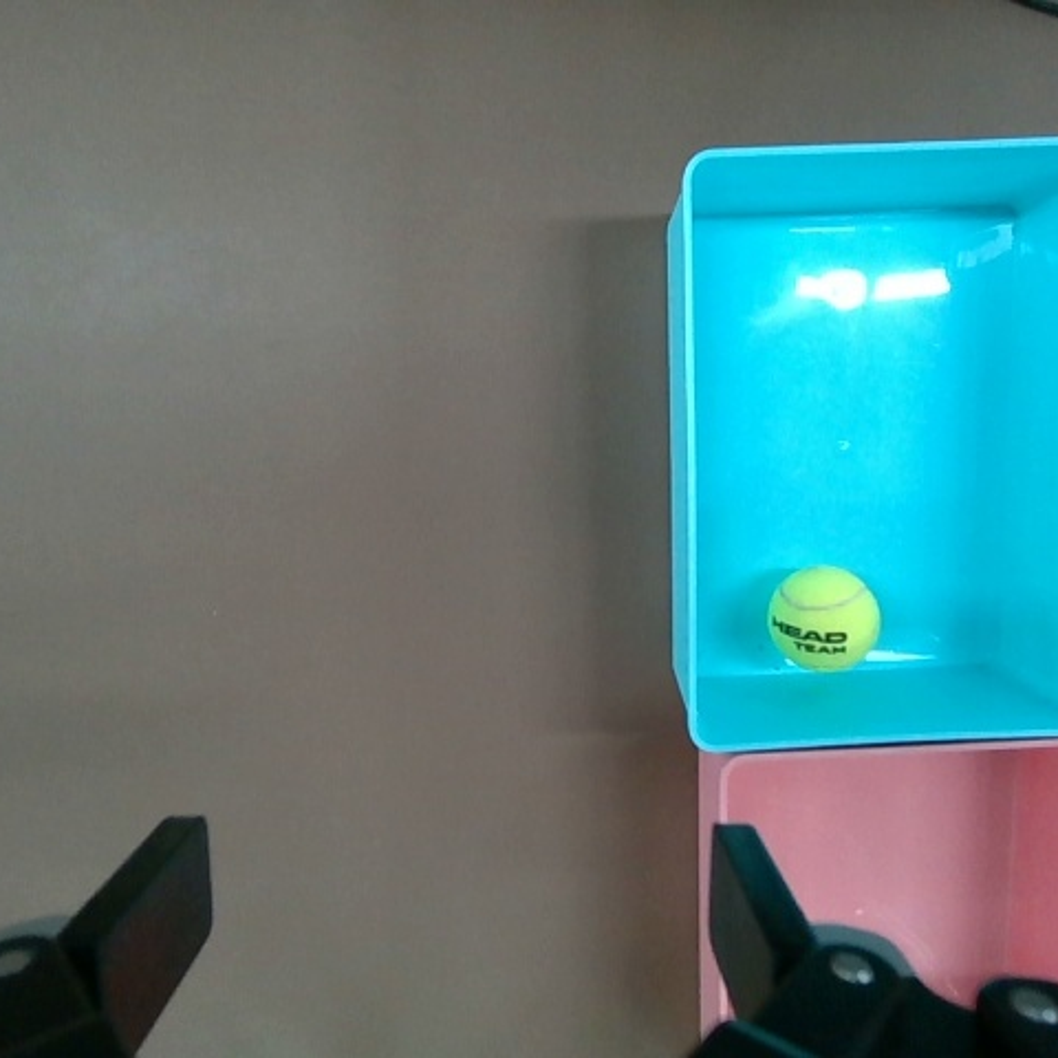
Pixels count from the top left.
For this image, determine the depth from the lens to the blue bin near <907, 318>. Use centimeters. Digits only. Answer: 54.2
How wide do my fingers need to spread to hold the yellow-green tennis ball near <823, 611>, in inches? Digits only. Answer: 2.6
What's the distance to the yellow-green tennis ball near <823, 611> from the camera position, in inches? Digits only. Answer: 20.2
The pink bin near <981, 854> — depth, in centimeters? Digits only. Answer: 59.3
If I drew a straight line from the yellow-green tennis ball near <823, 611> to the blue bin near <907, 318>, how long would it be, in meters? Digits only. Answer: 0.198
